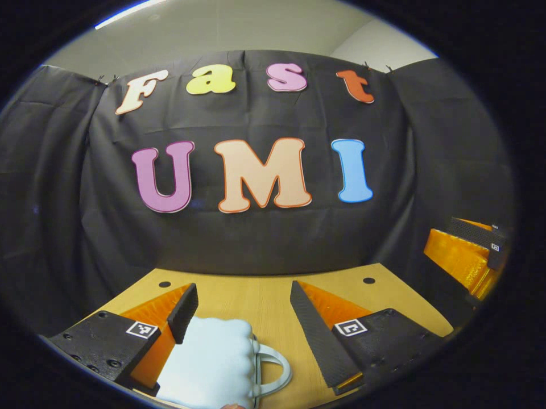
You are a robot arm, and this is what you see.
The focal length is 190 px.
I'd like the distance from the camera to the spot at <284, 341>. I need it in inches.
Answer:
Around 13.6 inches.
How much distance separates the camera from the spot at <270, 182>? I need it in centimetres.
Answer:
The depth is 66.0 centimetres.
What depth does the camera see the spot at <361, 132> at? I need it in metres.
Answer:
Approximately 0.671 metres.
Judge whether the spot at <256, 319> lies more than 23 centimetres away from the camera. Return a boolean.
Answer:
True
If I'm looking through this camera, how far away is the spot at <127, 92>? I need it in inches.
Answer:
Around 20.4 inches.
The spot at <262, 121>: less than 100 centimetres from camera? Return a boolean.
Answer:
True
